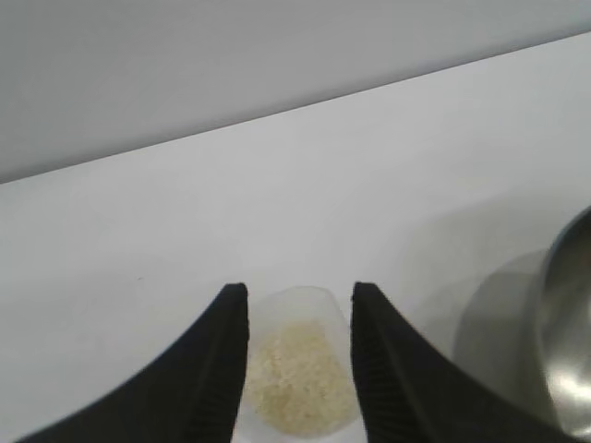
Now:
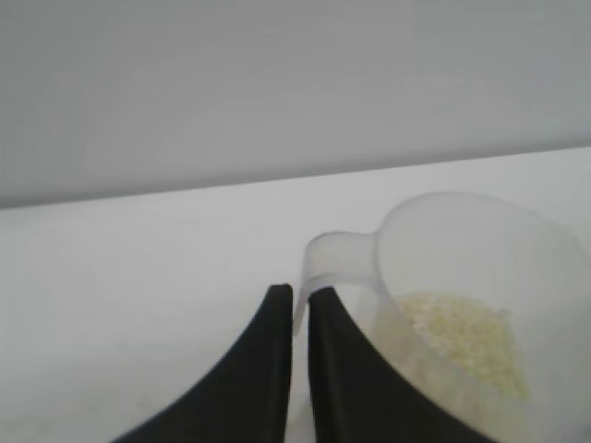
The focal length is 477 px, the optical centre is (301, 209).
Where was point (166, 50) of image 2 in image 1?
[104, 76]
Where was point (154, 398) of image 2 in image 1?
[146, 344]
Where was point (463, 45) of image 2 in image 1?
[357, 23]
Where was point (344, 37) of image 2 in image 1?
[253, 36]
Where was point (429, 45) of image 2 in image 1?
[328, 29]
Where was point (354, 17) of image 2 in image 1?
[259, 20]
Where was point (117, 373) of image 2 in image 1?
[120, 330]
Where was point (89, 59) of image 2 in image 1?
[43, 94]
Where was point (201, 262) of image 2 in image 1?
[163, 238]
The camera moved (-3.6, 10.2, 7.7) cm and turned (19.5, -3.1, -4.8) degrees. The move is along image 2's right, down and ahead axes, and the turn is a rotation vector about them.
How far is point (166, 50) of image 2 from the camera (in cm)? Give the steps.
Match in image 1: (104, 76)
Lens distortion: small
Corrected for the turn = (104, 76) rotated by (-19.5, 3.1, 4.8) degrees = (145, 229)
Disparity in y = 229 − 50 = 179 px
Pixels from centre = 229 − 209 = 20 px
Depth = (focal length × move down − pixels from centre × move ahead) / disparity = (477 × 10.2 − 20 × 7.7) / 179 = (4865.4 − 154) / 179 = 4711.4 / 179 = 26.3 cm
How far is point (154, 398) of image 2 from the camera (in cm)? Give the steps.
Match in image 1: (146, 344)
Lens distortion: small
Corrected for the turn = (146, 344) rotated by (-19.5, 3.1, 4.8) degrees = (131, 526)
Disparity in y = 526 − 398 = 128 px
Pixels from centre = 526 − 209 = 317 px
Depth = (focal length × move down − pixels from centre × move ahead) / disparity = (477 × 10.2 − 317 × 7.7) / 128 = (4865.4 − 2440.9) / 128 = 2424.5 / 128 = 18.9 cm
